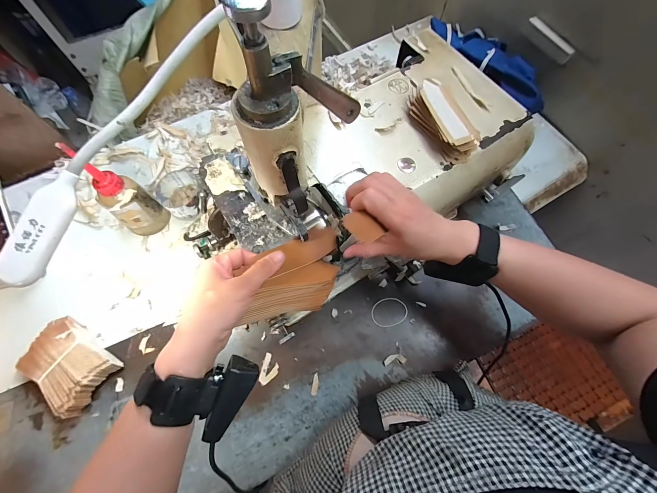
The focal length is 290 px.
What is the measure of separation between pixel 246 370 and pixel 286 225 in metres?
0.159

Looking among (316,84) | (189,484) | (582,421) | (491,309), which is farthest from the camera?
(582,421)

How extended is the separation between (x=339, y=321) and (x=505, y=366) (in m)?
0.395

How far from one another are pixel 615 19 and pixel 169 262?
0.778 meters

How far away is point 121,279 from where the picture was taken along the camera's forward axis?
45.6 cm

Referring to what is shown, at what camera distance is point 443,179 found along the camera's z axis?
0.387m

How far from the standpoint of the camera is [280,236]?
34.4cm

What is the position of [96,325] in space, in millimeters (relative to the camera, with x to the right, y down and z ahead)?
(-349, 119, 433)

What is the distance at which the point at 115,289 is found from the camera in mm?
450

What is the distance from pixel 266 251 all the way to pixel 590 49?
0.619 meters

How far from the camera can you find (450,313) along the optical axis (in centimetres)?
45.5

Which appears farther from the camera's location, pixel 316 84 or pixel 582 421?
pixel 582 421

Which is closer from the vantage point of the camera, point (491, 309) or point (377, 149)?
point (377, 149)

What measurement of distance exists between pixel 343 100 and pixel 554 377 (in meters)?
0.685

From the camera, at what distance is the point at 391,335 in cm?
44.5

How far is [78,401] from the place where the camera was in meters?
0.364

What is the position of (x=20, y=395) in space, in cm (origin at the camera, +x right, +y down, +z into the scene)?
(-42.0, 20.3, 39.2)

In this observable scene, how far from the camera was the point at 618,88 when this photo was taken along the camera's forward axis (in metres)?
0.449

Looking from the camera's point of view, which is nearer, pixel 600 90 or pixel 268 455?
pixel 268 455

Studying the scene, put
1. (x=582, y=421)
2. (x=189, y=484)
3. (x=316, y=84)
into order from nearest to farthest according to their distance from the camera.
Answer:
(x=316, y=84), (x=189, y=484), (x=582, y=421)

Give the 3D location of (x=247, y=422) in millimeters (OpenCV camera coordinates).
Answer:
(-112, 243, 397)

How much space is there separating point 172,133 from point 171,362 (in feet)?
1.571

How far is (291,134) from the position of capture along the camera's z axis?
21.4cm
